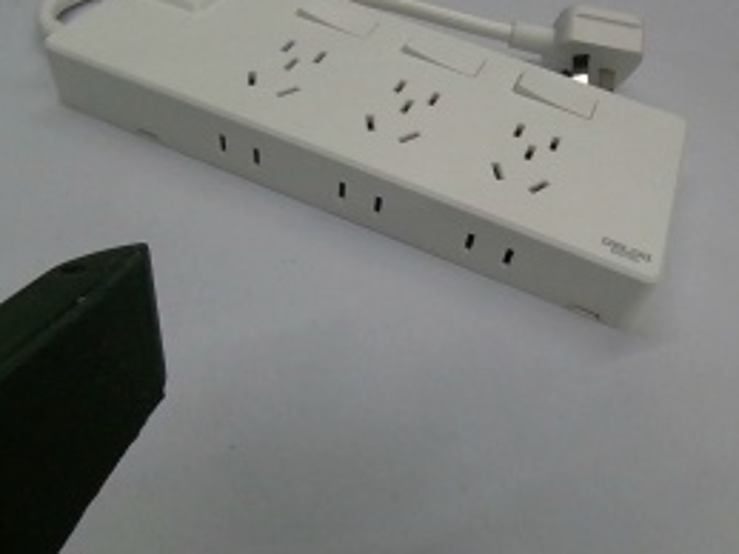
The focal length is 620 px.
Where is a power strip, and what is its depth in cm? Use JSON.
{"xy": [443, 141], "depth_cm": 19.9}
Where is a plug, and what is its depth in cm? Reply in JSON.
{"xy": [589, 49], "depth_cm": 24.3}
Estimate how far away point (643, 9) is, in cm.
32.4
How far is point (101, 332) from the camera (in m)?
0.08
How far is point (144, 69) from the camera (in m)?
0.20
